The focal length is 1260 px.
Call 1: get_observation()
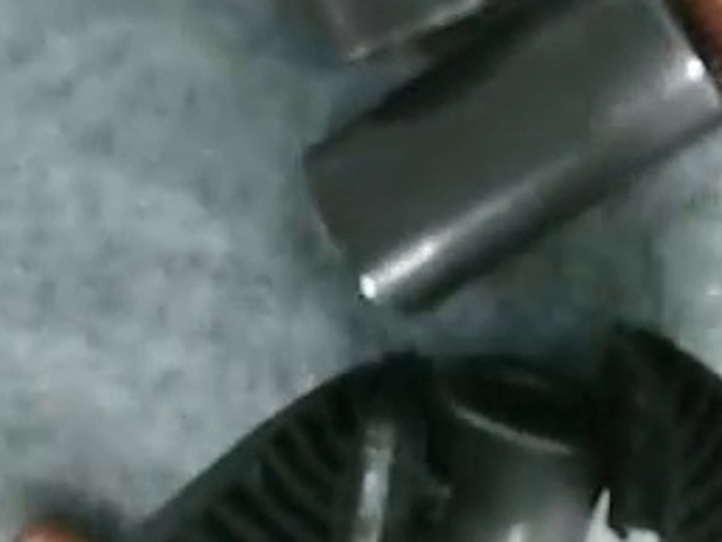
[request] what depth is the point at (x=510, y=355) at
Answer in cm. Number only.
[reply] 12.1
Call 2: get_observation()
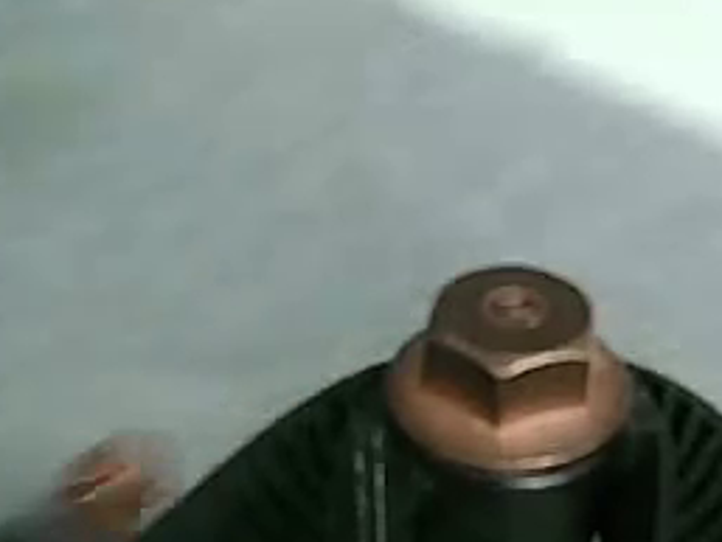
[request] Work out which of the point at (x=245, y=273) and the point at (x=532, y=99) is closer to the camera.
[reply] point at (x=245, y=273)
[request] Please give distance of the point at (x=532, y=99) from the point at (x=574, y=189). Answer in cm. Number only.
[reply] 6.1
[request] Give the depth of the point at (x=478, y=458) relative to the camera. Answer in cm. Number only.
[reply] 11.2
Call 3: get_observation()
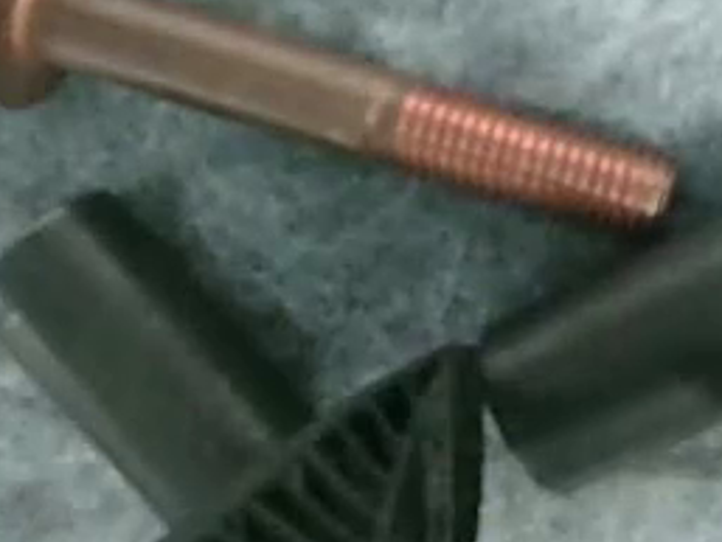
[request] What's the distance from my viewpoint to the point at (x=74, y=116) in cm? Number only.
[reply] 14.2
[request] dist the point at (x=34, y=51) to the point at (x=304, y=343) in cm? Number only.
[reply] 4.0
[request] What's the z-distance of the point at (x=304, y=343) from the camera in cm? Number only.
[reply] 13.9
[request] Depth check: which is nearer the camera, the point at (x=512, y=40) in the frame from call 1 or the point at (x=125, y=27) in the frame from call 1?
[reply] point at (x=512, y=40) in the frame from call 1
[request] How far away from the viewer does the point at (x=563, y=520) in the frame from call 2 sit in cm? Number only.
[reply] 11.6
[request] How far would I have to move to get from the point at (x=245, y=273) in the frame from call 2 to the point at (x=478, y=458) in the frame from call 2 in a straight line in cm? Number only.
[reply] 24.8
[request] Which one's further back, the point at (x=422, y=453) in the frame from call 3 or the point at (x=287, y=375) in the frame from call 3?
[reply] point at (x=287, y=375) in the frame from call 3
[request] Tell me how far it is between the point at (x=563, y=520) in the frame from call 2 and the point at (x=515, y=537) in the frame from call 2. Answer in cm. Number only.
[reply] 0.5
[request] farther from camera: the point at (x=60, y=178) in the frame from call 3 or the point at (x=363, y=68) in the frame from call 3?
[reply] point at (x=60, y=178) in the frame from call 3
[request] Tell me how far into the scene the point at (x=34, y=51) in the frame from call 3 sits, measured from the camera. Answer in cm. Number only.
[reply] 12.8
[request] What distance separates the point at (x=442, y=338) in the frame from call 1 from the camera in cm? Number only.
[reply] 12.2
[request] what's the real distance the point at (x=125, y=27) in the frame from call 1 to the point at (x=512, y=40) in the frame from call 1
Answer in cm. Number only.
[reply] 3.9
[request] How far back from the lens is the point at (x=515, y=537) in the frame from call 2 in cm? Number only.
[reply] 11.6
